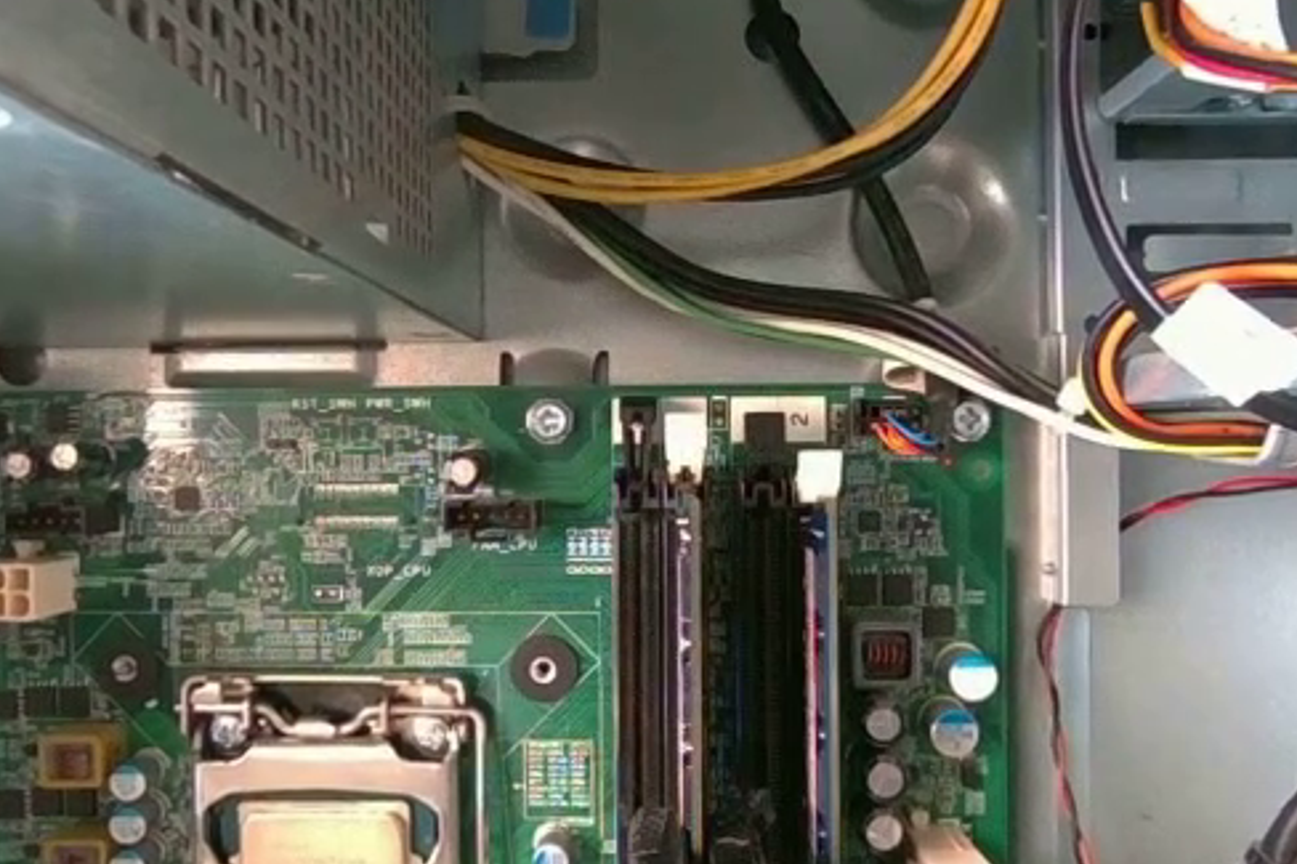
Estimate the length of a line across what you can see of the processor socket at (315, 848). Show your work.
True size ~ 5.1 cm
Opposite edges: (194, 855), (488, 839)
Size in pixels = sqrt((488 - 194)**2 + (855 - 839)**2) = 294 px
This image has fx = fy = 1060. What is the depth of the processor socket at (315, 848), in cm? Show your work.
Distance from the camera = focal length * true size / size in pixels = 1060 * 5.1 / 294 = 18.4 cm
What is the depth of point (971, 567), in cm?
18.3
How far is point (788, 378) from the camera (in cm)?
18.8
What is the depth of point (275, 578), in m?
0.187
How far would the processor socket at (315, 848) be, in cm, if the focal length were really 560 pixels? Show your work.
Distance from the camera = focal length * true size / size in pixels = 560 * 5.1 / 294 = 9.7 cm
